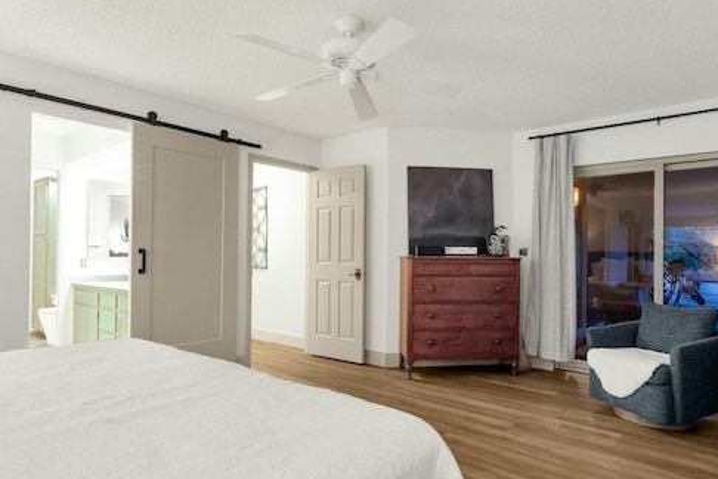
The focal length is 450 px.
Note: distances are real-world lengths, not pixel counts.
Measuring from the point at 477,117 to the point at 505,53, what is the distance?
139 centimetres

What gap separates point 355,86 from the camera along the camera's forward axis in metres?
2.54

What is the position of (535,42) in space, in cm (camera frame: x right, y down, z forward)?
(108, -120, 267)

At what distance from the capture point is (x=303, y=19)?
2557 mm

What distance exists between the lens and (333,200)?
5.00 meters

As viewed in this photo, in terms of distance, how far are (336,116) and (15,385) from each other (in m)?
3.34

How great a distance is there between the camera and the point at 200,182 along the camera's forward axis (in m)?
4.18

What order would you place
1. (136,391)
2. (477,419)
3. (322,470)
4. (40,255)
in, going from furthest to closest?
(40,255)
(477,419)
(136,391)
(322,470)

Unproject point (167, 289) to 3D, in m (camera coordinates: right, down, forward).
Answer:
(-1.59, 0.42, 3.94)

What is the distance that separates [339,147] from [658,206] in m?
3.29

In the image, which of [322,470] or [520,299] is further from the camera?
[520,299]

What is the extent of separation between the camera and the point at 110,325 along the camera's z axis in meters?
4.57

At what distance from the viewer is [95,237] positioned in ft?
17.7

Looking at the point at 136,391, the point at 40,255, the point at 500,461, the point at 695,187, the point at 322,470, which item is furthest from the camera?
the point at 40,255

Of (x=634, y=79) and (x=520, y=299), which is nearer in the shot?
(x=634, y=79)

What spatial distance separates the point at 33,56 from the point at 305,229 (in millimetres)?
3038

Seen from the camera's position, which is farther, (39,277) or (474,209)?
(39,277)

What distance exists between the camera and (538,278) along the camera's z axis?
432cm

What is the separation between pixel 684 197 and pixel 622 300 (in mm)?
1098

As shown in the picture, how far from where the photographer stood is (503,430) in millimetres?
2813

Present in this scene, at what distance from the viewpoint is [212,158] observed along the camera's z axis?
14.0 ft

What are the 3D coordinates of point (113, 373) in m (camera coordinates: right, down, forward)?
(-0.92, 0.51, 1.77)

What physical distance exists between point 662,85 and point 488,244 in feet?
6.54
